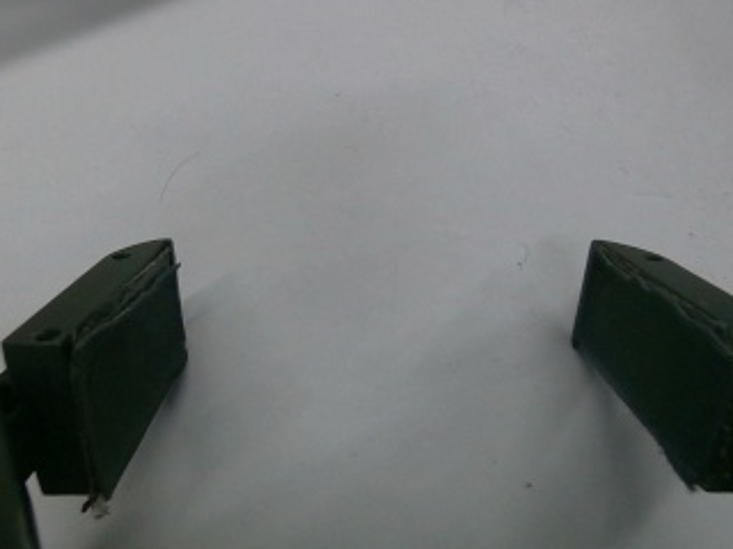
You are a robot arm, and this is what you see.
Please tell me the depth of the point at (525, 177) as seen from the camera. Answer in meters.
That's 0.123 m.

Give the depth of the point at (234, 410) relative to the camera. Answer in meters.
About 0.095 m.

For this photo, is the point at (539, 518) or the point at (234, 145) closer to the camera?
The point at (539, 518) is nearer.

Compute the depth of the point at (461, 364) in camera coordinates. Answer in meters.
The camera is 0.102 m from the point at (461, 364).

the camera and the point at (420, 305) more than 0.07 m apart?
Yes.

